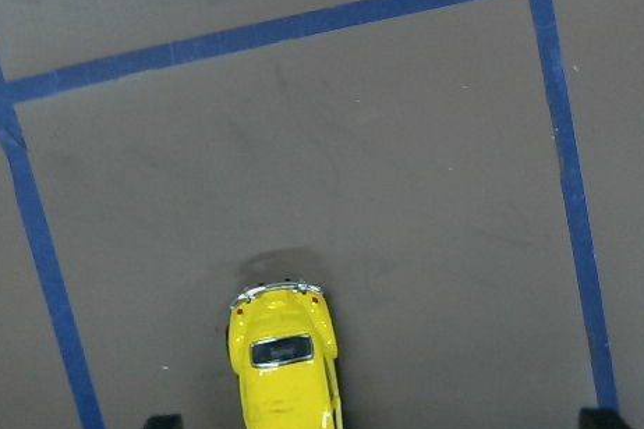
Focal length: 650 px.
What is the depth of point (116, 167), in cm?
28.6
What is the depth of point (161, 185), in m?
0.288
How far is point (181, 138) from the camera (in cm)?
28.6
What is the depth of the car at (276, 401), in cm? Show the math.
Physical size ≈ 4.1 cm
Endpoints: (241, 407), (337, 392)
Size in the image = √((337 − 241)² + (407 − 392)²) = 97 px
Distance = focal length × physical size / size in the image = 650 × 4.1 / 97 = 27.5 cm
